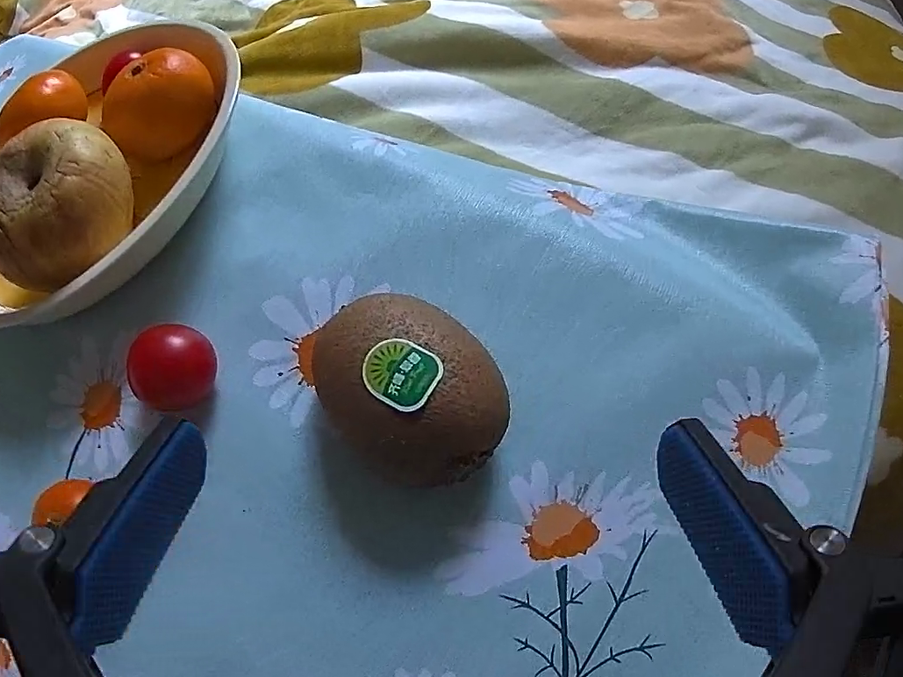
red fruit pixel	(171, 365)
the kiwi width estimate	62 mm
